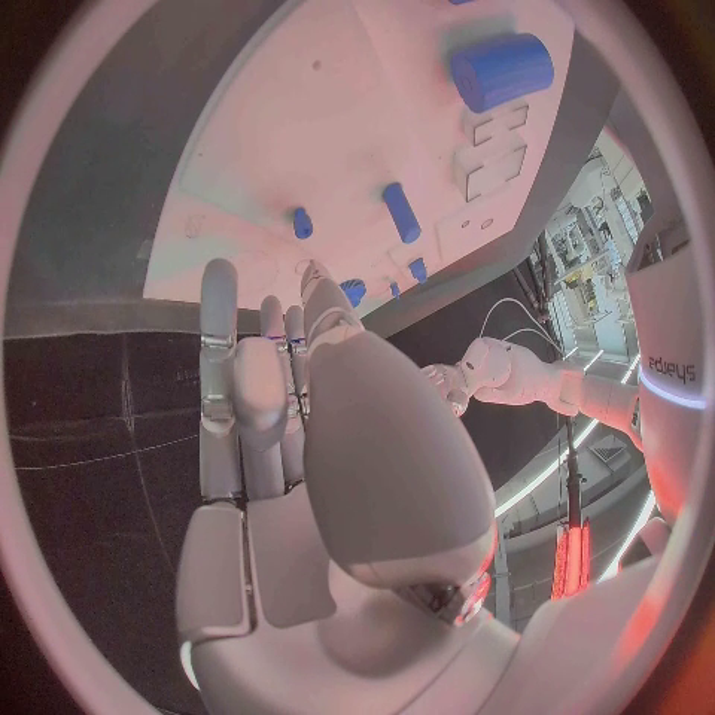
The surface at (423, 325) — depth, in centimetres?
79.9 centimetres
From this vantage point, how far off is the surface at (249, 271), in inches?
7.3 inches
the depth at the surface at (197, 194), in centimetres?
9.2 centimetres
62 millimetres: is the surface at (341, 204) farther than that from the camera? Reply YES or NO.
YES
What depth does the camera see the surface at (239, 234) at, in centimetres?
13.9 centimetres
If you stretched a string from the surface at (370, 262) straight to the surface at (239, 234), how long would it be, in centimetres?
16.7 centimetres
